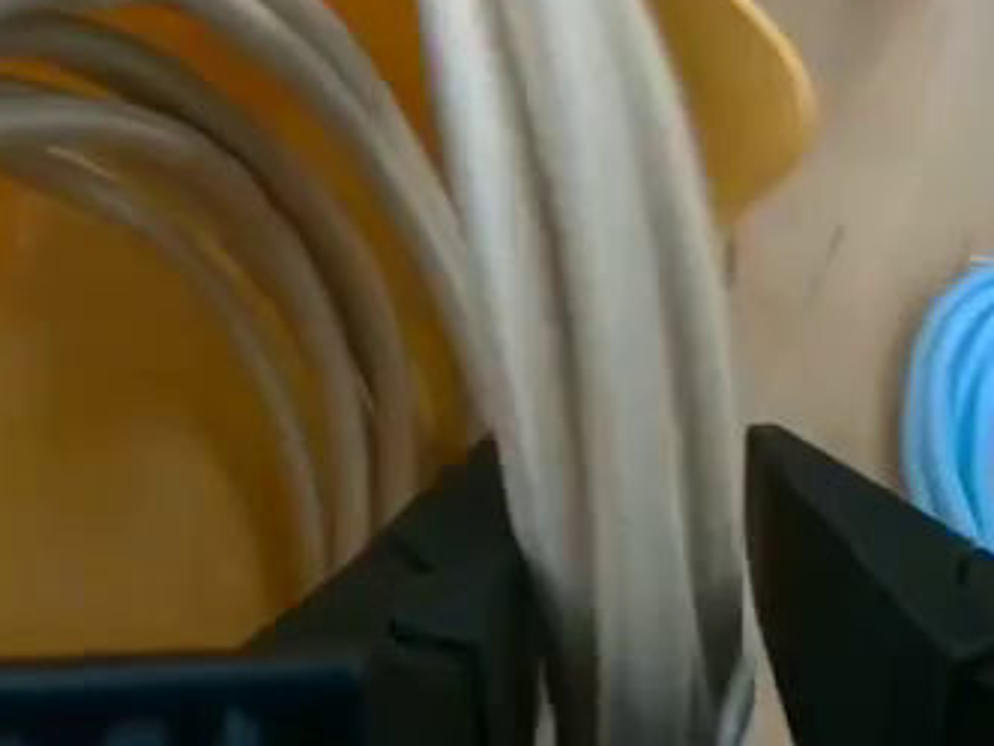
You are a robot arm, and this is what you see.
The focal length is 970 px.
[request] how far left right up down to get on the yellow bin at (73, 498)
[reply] Left 10 cm and down 3 cm
